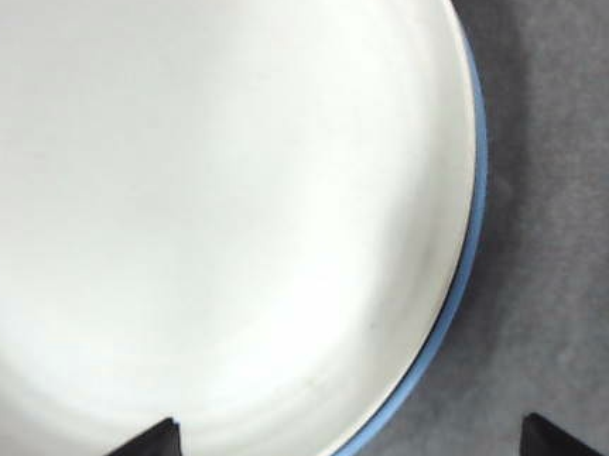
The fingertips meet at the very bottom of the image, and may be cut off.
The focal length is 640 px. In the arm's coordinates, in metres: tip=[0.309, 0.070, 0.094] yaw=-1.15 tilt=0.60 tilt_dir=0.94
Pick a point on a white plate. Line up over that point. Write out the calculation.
White plate: pixel (170, 215)
Spot straight below the gripper: (426, 417)
Offset right in the picture: about -0.081 m
Offset up in the picture: about 0.063 m
Picture right, in the arm's axes = (cos(yaw), sin(yaw)) = (cos(-1.15), sin(-1.15)) = (0.408, -0.913)
Picture up, in the arm's axes = (-sin(yaw), cos(yaw)) = (0.913, 0.408)
Move = offset right * picture right + offset up * picture up = -0.081 * (0.408, -0.913) + 0.063 * (0.913, 0.408) = (0.024, 0.100) m
New position = tip + move = (0.309, 0.070) + (0.024, 0.100) = (0.333, 0.170) m
Distance to move = sqrt(0.024^2 + 0.100^2) = 0.103 m
Already lined up (within 0.02 m)? 0.103 >= 0.02, so no
